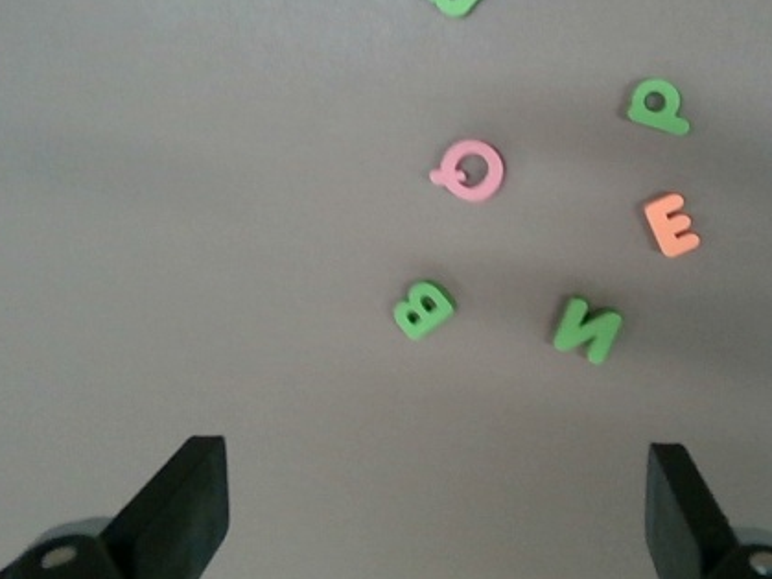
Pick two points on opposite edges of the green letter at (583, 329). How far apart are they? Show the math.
Actual size ≈ 3.1 cm
Opposite edges: (561, 321), (613, 340)
Size in the image = sqrt((613 - 561)^2 + (340 - 321)^2) = 55 px
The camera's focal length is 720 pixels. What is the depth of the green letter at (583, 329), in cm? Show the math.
Distance = focal length * actual size / size in the image = 720 * 3.1 / 55 = 40.6 cm
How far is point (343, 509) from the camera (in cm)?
43.4
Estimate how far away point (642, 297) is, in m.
0.398
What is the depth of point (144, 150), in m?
0.395
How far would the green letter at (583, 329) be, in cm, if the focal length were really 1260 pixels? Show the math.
Distance = focal length * actual size / size in the image = 1260 * 3.1 / 55 = 71.0 cm
